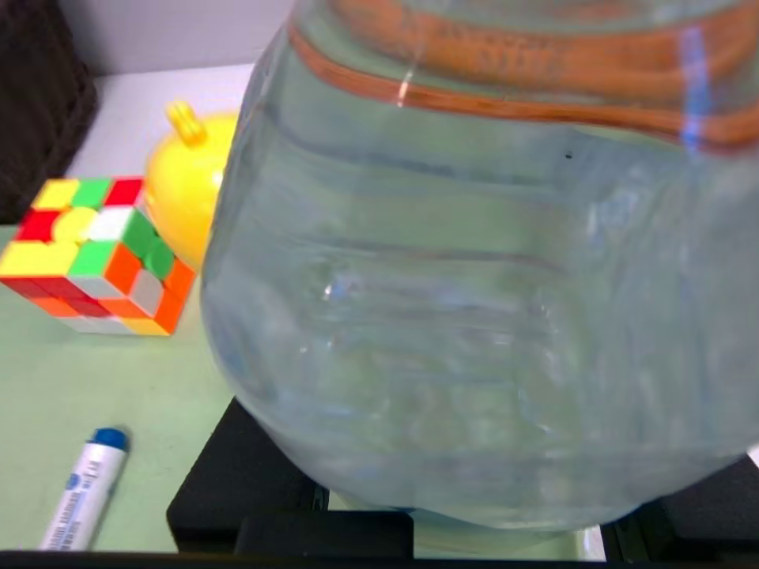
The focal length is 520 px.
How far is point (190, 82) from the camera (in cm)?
40.6
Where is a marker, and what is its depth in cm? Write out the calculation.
Location: (69, 534)
Opposite edges: (67, 483), (107, 501)
Apparent size = sqrt((107 - 67)**2 + (501 - 483)**2) = 44 px
Real size ~ 1.8 cm
Depth = focal length * real size / apparent size = 520 * 1.8 / 44 = 21.3 cm
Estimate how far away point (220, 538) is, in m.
0.07
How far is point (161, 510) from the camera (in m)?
0.21
